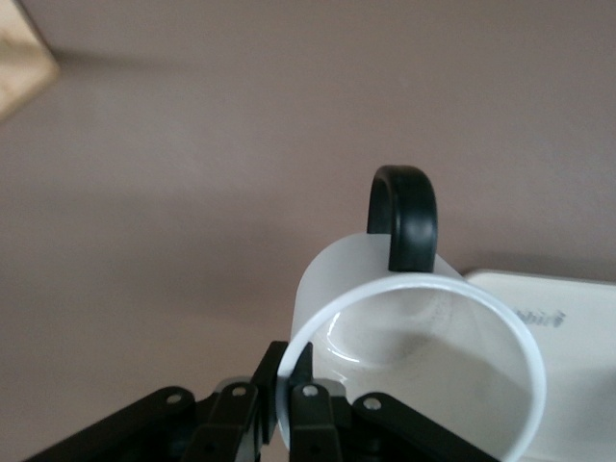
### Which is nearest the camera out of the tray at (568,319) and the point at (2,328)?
Closer: the tray at (568,319)

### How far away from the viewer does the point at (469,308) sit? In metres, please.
The camera is 0.161 m from the point at (469,308).

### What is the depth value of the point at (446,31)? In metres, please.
The camera is 0.374 m from the point at (446,31).

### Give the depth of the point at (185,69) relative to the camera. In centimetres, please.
About 41.2 cm.

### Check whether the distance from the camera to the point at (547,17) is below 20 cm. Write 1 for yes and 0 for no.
0

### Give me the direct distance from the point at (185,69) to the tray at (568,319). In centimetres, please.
roughly 48.9 cm

